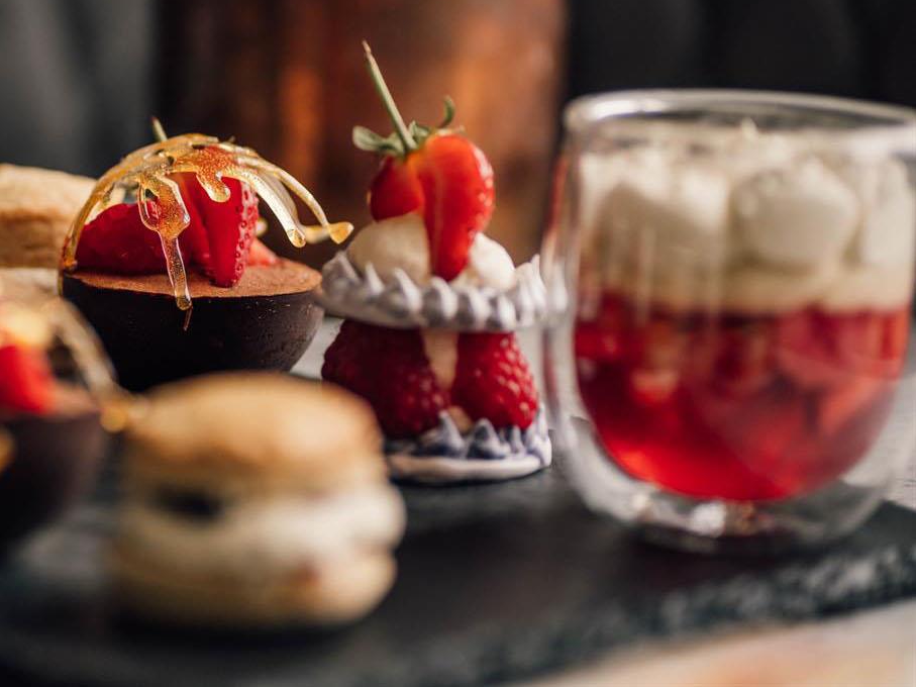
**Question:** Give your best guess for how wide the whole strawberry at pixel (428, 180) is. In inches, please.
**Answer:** Roughly 1.1 inches.

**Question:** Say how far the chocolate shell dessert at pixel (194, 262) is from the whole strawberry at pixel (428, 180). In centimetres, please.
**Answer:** Roughly 7.4 centimetres.

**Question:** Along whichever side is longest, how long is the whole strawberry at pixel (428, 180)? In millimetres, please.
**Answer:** Roughly 52 millimetres.

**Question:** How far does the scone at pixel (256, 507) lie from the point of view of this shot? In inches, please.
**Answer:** Roughly 20.5 inches.

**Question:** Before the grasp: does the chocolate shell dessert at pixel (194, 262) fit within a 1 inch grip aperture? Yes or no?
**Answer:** No.

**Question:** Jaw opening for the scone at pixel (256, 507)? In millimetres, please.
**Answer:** Roughly 49 millimetres.

